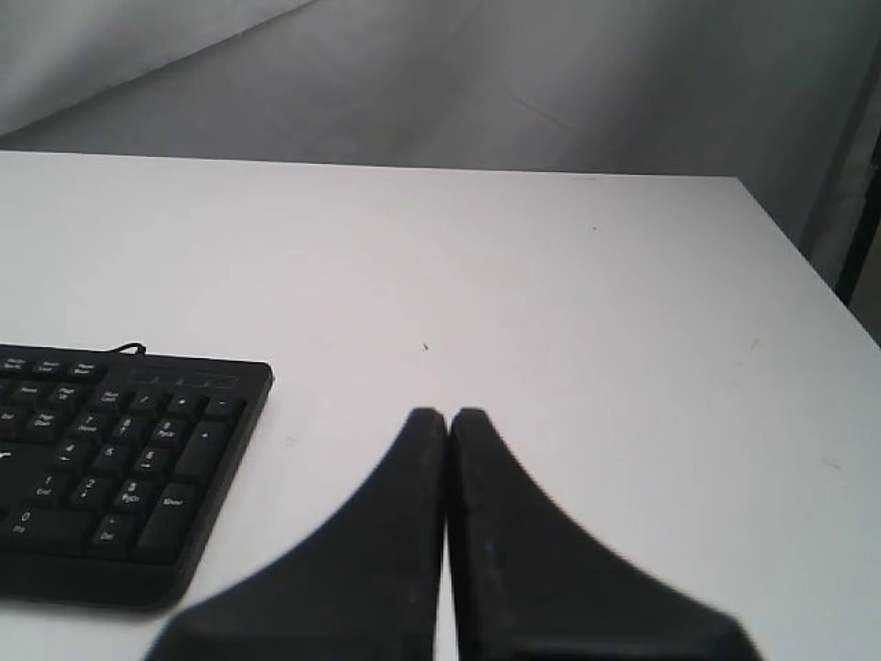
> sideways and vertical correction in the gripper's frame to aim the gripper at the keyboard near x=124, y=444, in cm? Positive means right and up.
[-15.0, -10.3]
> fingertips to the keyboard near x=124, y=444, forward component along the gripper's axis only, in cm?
18.4
